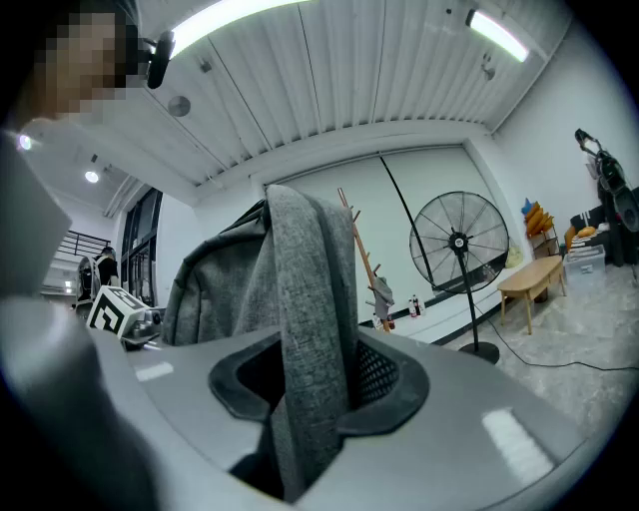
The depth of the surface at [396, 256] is 5.3 ft.
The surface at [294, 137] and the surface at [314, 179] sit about 2.0 ft from each other.
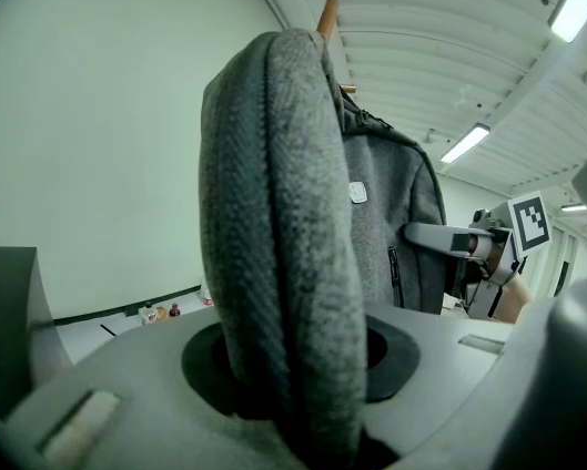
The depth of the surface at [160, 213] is 2.1 ft.
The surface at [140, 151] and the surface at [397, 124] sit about 10.3 ft from each other.
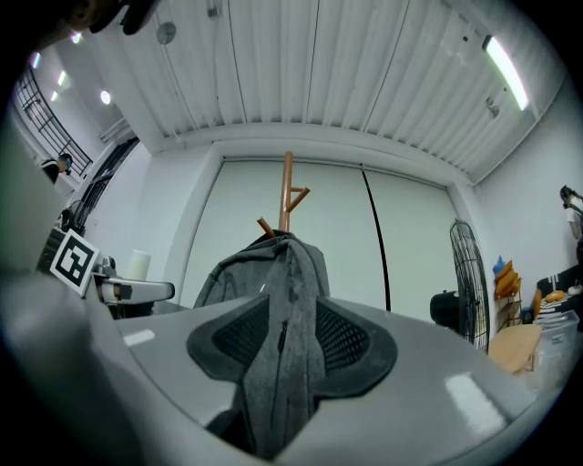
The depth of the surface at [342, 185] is 4.5 ft.
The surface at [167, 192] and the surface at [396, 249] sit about 7.5 ft from each other.
